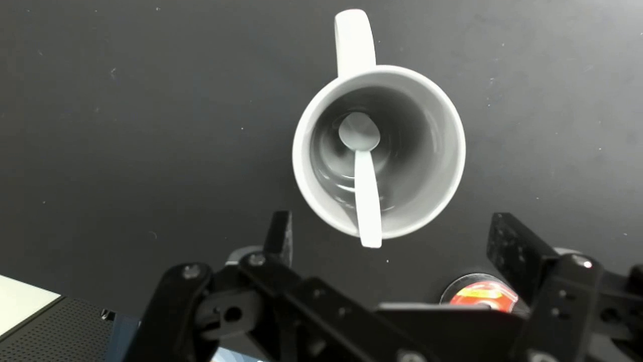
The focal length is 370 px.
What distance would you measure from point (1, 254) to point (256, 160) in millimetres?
238

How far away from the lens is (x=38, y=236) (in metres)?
0.319

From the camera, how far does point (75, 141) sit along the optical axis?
30.7cm

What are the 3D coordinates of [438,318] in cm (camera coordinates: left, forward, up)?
(-2.9, 9.3, -3.4)

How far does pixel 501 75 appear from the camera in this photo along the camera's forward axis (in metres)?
0.301

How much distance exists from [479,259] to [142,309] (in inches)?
11.96

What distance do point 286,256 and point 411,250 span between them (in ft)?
0.698

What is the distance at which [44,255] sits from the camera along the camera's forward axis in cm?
32.2

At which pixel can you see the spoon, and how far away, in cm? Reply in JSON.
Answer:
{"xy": [368, 206], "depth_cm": 19.6}

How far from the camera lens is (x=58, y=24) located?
0.293m

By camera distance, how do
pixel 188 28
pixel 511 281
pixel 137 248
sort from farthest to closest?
1. pixel 137 248
2. pixel 188 28
3. pixel 511 281

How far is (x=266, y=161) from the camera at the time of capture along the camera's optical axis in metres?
0.311

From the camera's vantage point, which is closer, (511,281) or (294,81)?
(511,281)

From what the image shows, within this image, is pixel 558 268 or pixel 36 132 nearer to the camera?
pixel 558 268

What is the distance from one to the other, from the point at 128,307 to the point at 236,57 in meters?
0.239

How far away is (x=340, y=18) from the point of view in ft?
0.684

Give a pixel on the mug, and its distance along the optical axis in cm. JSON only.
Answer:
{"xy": [442, 151], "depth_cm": 19.9}

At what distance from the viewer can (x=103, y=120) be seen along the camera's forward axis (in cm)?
30.5

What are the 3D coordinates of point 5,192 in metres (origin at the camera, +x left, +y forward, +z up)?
(0.270, 0.313, -0.009)
